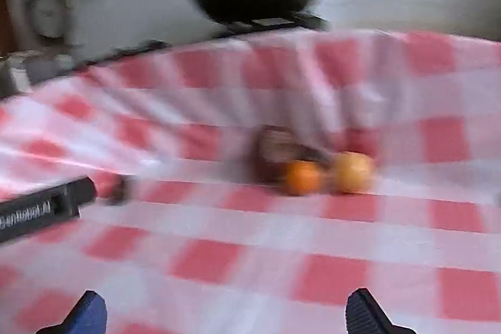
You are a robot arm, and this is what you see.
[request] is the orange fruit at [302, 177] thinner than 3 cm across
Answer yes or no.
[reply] no
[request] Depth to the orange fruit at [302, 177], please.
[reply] 13.8 in
